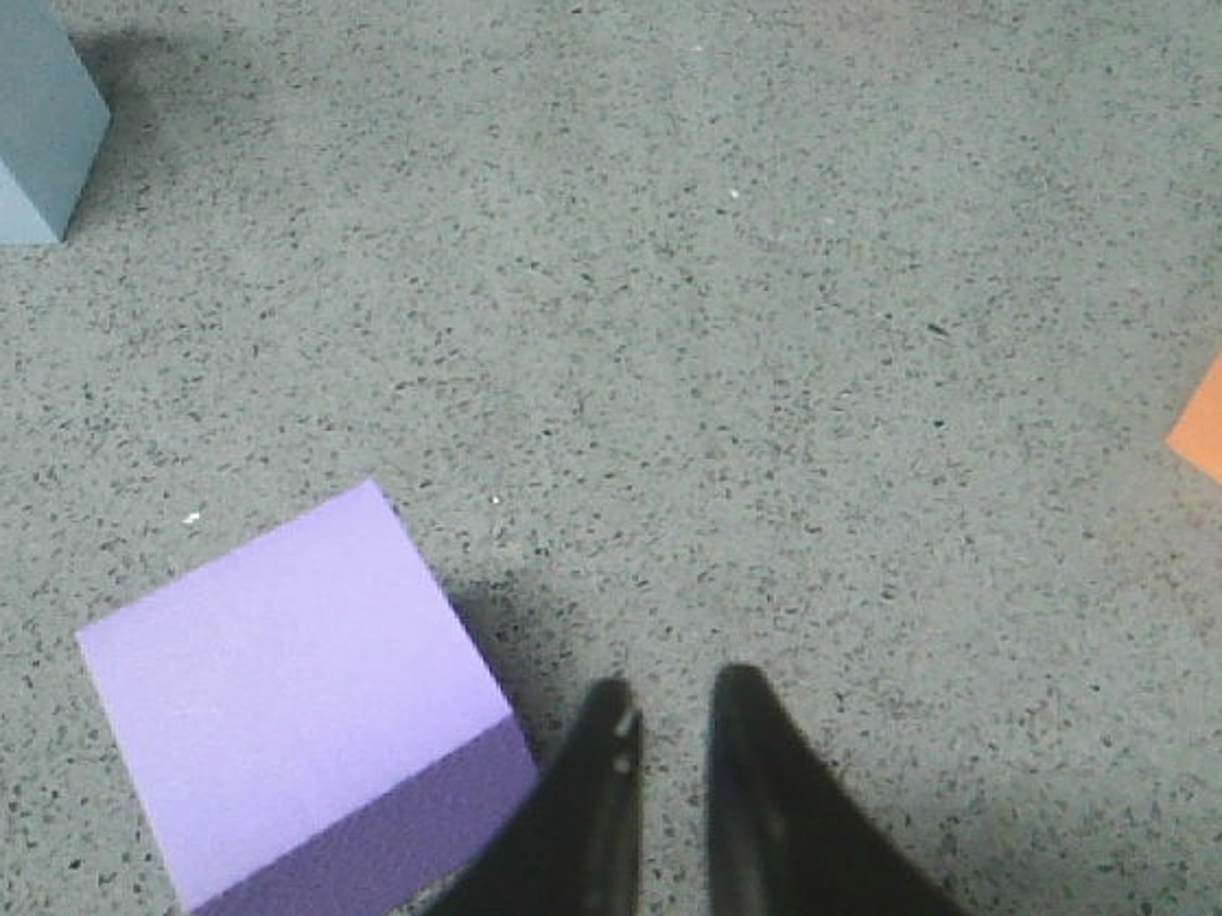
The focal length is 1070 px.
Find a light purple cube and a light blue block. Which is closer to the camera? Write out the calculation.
Light purple cube: pixel (313, 720), depth ≈ 19.3 cm
Light blue block: pixel (47, 114), depth ≈ 33.3 cm
Comparison: 19.3 < 33.3
Closer: light purple cube
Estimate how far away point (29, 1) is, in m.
0.325
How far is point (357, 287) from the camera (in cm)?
32.7
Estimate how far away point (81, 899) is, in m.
0.234
